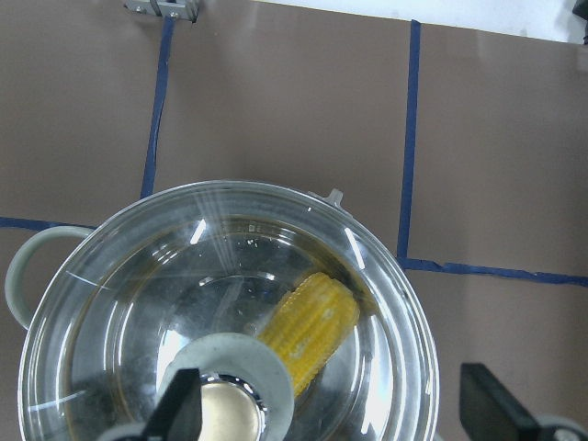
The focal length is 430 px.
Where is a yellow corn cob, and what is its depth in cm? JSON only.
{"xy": [310, 322], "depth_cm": 29.8}
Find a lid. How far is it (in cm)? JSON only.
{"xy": [200, 259], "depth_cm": 34.5}
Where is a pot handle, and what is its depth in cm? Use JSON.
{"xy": [21, 311], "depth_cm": 26.2}
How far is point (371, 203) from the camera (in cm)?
40.2
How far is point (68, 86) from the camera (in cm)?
39.6
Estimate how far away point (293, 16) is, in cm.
41.4
